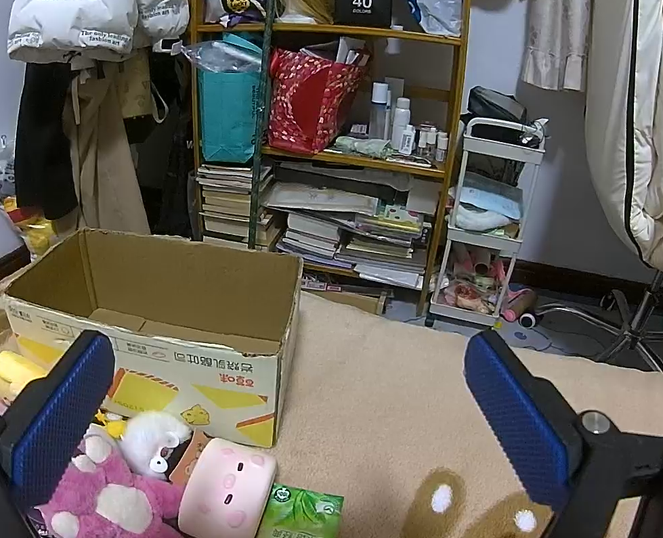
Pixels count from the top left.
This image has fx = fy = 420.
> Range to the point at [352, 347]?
18.0 inches
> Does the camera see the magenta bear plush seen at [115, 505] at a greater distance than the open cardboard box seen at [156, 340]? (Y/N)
N
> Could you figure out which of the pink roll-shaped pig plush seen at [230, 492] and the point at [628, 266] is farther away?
the point at [628, 266]
